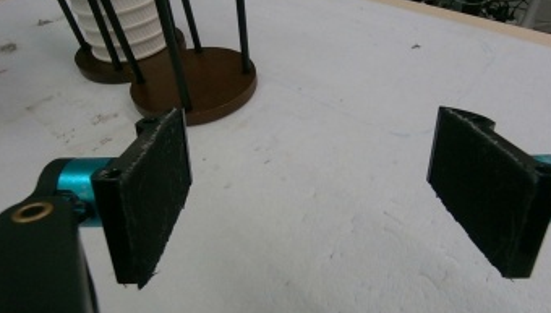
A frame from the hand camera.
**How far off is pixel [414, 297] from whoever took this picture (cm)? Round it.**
around 17 centimeters

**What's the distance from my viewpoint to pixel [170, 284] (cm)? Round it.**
around 18 centimeters

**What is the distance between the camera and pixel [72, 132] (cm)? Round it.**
around 28 centimeters

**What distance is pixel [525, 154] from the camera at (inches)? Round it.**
around 3 inches

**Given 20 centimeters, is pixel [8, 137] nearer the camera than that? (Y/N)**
N

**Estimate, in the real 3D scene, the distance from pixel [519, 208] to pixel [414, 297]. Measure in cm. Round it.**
around 11 centimeters

